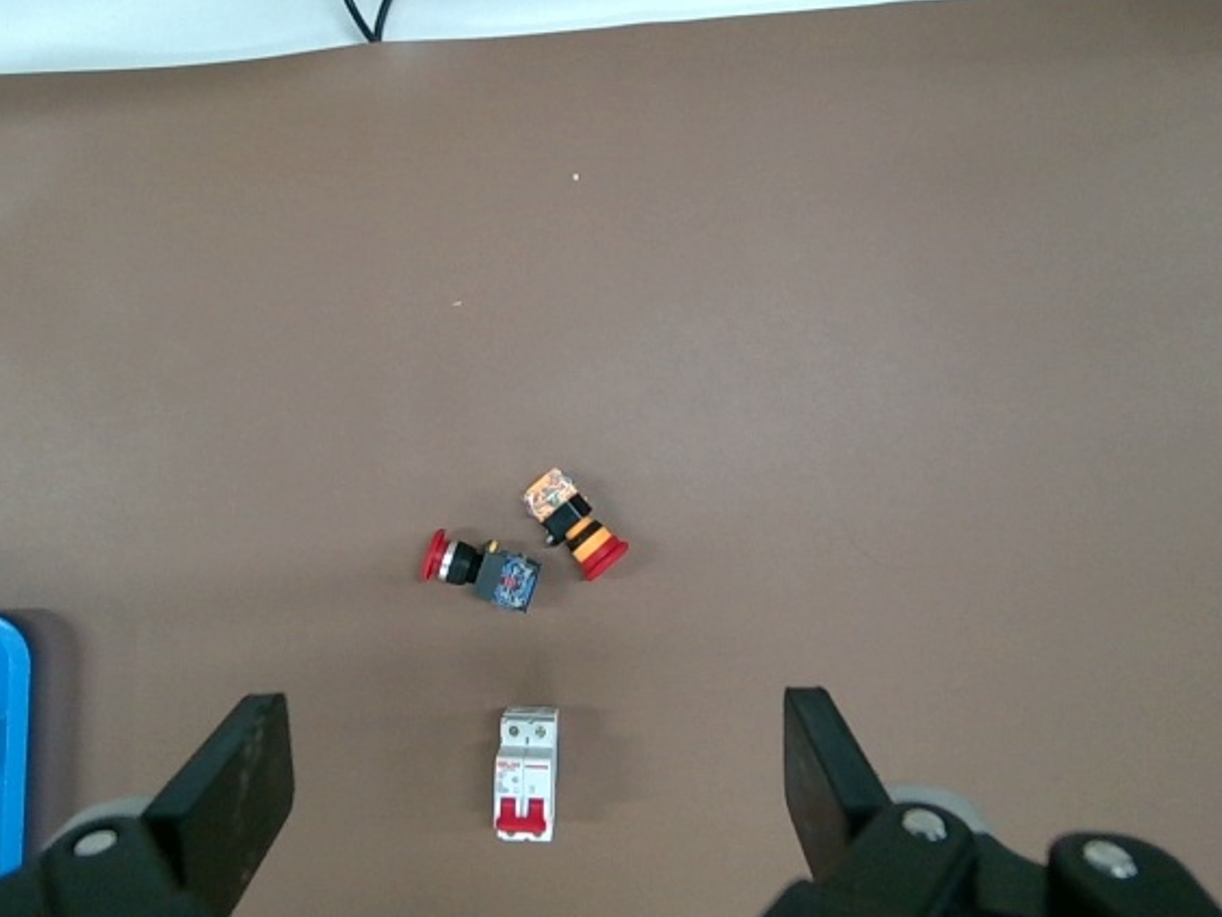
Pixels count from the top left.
Planning a pinch grasp on the white circuit breaker: how wide is it? Measure in cm. Leave out the unit.
3.8
Need depth of the white circuit breaker from the camera. Measure in cm. Leave out the unit.
52.4
